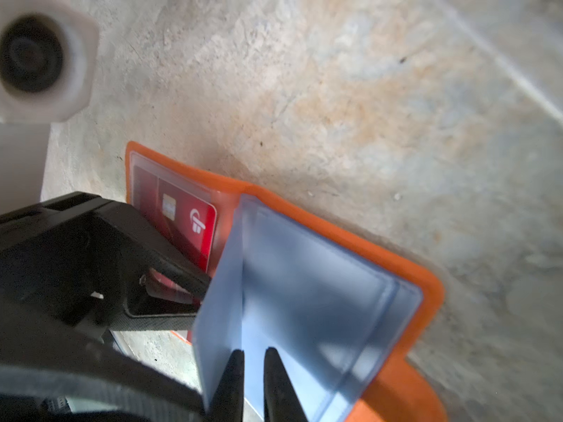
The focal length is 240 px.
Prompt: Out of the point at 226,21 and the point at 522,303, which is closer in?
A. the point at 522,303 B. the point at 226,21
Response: A

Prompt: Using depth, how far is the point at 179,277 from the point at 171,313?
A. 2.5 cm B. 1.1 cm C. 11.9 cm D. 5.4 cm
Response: A

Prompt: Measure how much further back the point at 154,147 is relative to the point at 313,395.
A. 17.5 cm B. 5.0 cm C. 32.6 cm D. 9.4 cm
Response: B

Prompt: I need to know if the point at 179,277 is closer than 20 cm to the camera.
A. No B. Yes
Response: B

